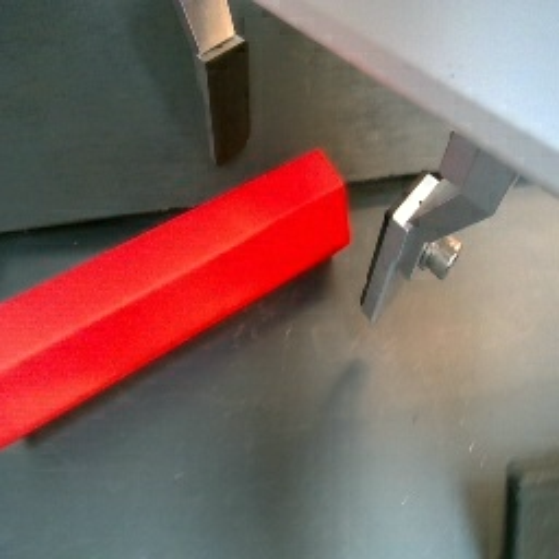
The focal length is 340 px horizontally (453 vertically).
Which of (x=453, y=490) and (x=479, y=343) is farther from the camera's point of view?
(x=479, y=343)

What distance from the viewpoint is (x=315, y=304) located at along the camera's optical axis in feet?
0.539

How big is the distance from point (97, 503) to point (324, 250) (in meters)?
0.117

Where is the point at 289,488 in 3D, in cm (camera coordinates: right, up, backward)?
(0.6, -5.8, -12.8)

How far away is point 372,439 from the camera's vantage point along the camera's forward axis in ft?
0.447

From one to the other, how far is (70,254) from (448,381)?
0.190m

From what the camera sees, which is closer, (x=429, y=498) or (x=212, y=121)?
(x=429, y=498)

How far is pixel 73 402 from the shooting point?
126mm

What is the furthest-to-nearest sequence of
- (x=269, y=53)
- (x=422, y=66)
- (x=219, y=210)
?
(x=269, y=53) > (x=219, y=210) > (x=422, y=66)

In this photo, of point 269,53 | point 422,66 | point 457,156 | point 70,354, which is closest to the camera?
point 422,66

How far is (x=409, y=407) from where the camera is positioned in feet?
0.466

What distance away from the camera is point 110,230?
0.184 meters

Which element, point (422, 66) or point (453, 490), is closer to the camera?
point (422, 66)

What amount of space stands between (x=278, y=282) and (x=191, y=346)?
4.5cm

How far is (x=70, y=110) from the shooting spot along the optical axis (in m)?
0.169

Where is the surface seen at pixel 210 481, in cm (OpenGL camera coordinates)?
(-2.4, -5.7, -13.0)

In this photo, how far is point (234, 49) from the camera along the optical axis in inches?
5.81

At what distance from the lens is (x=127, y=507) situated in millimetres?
126

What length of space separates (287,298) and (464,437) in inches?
3.41

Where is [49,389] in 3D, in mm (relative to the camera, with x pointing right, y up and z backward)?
(-80, -29, -120)

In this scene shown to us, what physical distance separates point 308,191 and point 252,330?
0.054 m

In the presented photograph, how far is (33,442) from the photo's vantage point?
13.6cm

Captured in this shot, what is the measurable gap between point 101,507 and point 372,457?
0.339 feet
